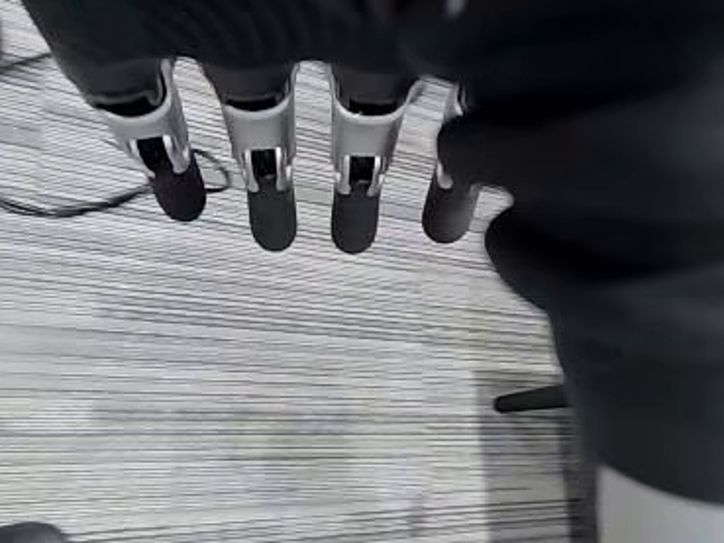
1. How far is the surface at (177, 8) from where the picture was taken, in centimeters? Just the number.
8.0
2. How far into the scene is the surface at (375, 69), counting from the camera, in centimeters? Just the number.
9.0
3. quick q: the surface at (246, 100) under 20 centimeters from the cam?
yes
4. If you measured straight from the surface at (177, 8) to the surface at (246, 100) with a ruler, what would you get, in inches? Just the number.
2.1
